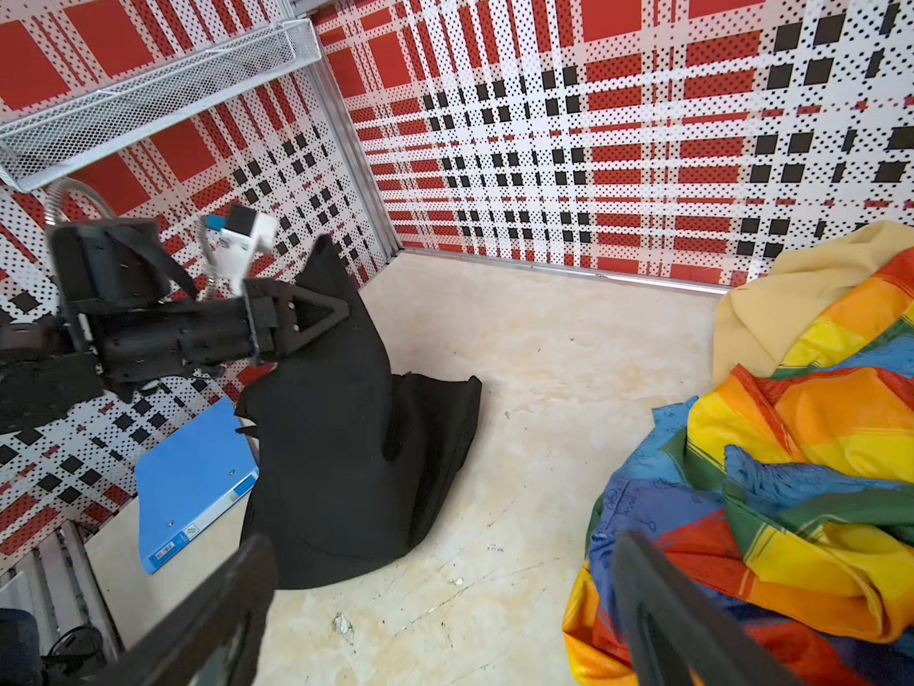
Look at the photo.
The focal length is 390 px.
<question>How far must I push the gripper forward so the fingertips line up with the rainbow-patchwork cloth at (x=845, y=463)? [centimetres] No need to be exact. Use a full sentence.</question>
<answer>The along-axis distance from the fingertips to the rainbow-patchwork cloth at (x=845, y=463) works out to 15 cm.</answer>
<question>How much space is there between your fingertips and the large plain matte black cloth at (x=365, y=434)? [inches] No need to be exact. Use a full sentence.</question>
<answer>Right now, the large plain matte black cloth at (x=365, y=434) is 12 in from the gripper tips.</answer>
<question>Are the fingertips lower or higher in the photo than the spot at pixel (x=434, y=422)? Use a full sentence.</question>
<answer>The fingertips are lower in the photo.</answer>
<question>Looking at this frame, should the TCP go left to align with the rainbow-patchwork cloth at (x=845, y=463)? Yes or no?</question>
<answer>no</answer>
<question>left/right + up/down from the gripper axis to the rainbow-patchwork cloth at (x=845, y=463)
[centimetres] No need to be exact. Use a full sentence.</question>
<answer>In the gripper's own frame, pointing the fingers straight at the rainbow-patchwork cloth at (x=845, y=463) calls for a shift of 30 cm right and 12 cm down.</answer>
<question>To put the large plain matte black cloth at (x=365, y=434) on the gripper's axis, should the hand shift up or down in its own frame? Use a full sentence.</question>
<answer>For pointing at the large plain matte black cloth at (x=365, y=434), the required vertical shift in the gripper's own frame is down.</answer>
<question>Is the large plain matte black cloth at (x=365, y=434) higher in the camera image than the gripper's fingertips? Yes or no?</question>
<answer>Yes.</answer>
